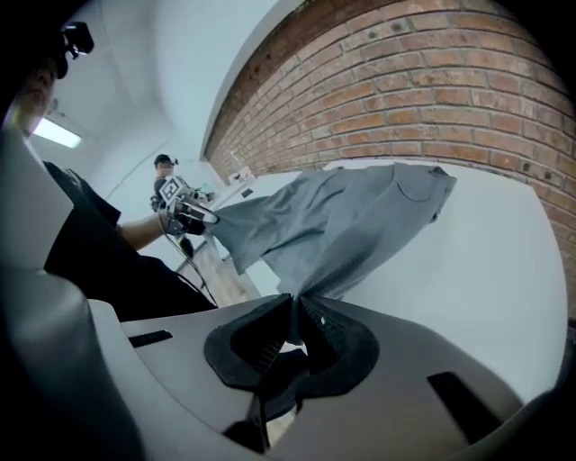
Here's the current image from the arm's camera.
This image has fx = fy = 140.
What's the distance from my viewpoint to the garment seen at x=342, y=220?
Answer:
Estimated at 11.0 in.
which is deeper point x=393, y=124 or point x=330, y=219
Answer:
That would be point x=393, y=124.
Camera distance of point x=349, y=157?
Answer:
22.6 in from the camera.
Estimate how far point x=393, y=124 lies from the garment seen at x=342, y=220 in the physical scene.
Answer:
Just about 17.2 in.
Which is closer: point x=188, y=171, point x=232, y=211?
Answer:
It's point x=232, y=211.
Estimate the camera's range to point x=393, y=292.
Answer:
Roughly 6.3 in from the viewpoint.
